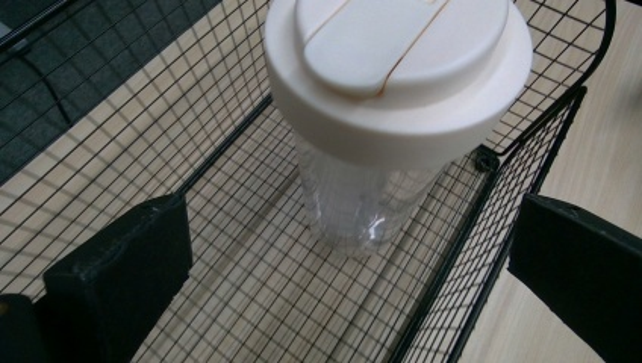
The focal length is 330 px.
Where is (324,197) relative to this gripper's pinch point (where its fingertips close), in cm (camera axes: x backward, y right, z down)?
(-3.4, -0.8, 0.0)

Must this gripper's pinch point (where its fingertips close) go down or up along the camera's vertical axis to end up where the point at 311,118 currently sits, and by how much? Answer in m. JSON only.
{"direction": "up", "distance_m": 0.026}

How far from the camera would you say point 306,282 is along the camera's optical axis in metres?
0.246

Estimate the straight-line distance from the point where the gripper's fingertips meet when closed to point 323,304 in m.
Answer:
0.151

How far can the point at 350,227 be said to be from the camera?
16.9cm

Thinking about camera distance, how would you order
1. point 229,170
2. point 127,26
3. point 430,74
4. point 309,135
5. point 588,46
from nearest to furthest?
point 430,74
point 309,135
point 229,170
point 588,46
point 127,26

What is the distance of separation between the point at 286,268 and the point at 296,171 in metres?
0.082

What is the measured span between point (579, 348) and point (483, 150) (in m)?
0.158

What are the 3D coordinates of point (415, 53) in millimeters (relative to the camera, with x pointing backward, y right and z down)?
(-88, 25, -34)

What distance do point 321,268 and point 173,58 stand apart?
258mm

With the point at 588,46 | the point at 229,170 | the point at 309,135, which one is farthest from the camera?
the point at 588,46

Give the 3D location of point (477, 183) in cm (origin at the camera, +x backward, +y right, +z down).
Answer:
(-27.5, 13.1, 0.2)

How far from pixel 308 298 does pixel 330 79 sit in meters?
0.191

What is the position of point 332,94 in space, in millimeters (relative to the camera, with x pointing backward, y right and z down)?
(-93, 3, -25)

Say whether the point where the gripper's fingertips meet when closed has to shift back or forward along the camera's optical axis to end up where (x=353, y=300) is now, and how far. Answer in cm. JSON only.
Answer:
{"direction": "forward", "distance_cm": 12.7}

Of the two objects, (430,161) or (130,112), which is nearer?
(430,161)

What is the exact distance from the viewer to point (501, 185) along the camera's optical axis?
264 millimetres

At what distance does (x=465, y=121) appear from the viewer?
0.091m

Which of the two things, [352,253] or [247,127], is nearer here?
[352,253]

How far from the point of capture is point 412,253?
254 mm

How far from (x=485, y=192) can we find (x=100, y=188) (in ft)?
1.036

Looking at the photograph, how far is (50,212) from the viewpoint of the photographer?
0.853ft

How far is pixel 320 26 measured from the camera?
0.094 meters

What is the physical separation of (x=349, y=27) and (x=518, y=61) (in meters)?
0.052

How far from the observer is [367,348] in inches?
8.97

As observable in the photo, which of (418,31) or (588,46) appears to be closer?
(418,31)

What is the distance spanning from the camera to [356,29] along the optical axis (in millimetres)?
93
